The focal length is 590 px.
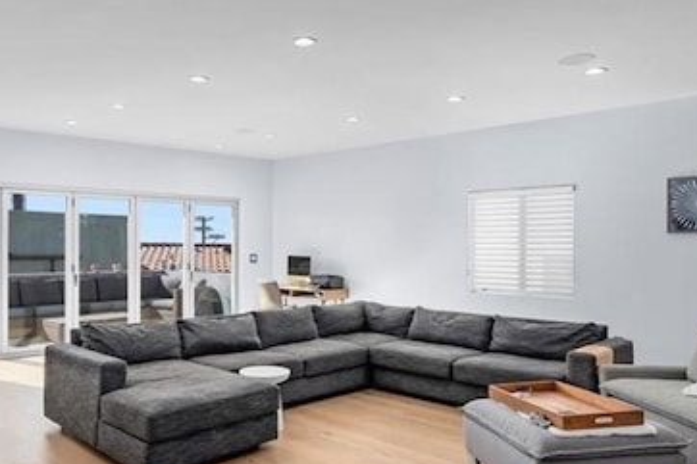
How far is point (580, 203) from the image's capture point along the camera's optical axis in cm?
610

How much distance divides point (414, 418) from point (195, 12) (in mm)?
3307

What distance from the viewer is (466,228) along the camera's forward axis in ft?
22.6

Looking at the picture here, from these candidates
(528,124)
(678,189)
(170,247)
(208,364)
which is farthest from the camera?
(170,247)

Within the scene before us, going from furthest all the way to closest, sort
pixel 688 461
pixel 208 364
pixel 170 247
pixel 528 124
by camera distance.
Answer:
pixel 170 247 > pixel 528 124 > pixel 208 364 > pixel 688 461

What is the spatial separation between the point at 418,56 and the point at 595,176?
2716mm

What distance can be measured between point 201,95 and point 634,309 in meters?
4.42

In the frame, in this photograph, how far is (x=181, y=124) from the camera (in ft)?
20.6

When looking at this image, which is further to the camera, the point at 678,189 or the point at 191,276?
the point at 191,276

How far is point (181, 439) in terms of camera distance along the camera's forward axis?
3.28m

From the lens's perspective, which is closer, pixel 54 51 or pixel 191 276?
pixel 54 51

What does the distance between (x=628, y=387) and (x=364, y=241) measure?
14.3 ft

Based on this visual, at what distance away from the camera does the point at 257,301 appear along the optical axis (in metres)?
8.80

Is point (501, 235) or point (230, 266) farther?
point (230, 266)

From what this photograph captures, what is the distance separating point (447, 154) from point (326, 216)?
6.74 feet

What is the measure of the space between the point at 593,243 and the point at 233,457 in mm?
4111

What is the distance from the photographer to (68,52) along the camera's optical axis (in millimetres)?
3906

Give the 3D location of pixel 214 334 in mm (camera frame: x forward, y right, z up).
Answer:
(4989, -1172, -888)

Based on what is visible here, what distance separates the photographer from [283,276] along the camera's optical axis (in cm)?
882

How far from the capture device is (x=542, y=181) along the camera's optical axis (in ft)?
20.8

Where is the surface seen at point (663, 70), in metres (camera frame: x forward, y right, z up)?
(4.67, 2.31, 1.19)

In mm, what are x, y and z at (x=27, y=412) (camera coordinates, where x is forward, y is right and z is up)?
(4375, -2534, -1429)

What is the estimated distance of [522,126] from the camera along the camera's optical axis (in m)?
6.52
